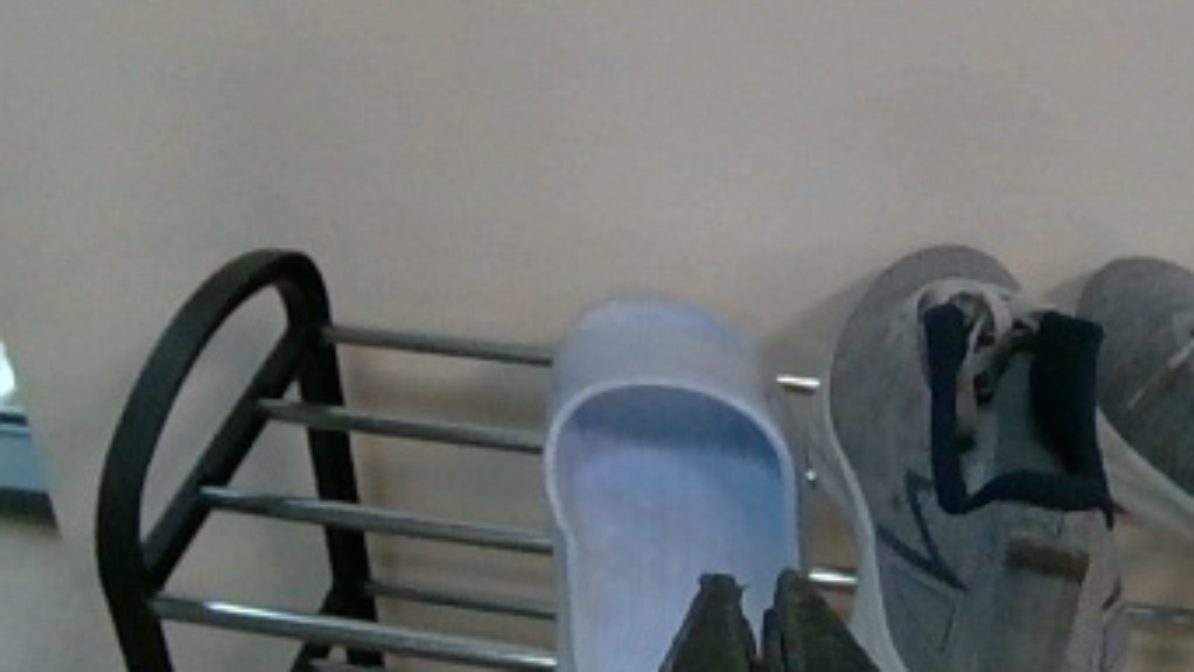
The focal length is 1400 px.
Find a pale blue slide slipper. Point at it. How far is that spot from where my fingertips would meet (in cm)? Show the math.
Where the fingertips would meet: at (754, 616), depth ≈ 10.0 cm
Pale blue slide slipper: at (667, 530), depth ≈ 48.9 cm
Forward = object depth − fingertip depth = 48.9 − 10.0 = 38.9 cm
Right of the fingertips ≈ 0.0 cm
Down from the fingertips ≈ 5.7 cm
Distance = √(forward² + right² + down²) = √(38.9² + 0.0² + 5.7²) = 39.3 cm
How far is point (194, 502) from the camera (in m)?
0.521
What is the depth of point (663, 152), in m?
0.594
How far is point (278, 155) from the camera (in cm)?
62.3
